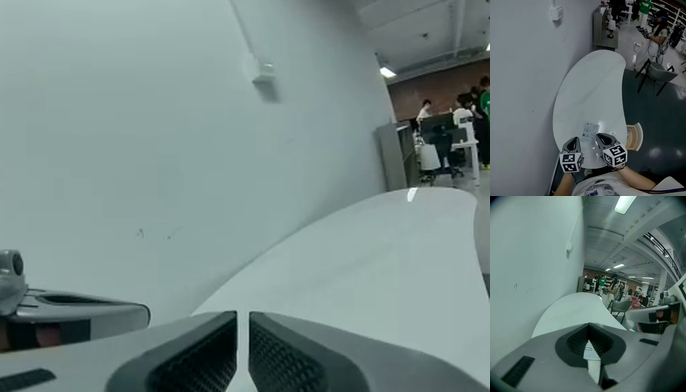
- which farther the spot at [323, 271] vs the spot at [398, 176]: the spot at [398, 176]
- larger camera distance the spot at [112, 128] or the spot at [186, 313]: the spot at [186, 313]
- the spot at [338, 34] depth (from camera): 1.191 metres
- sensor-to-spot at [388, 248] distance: 0.439 metres
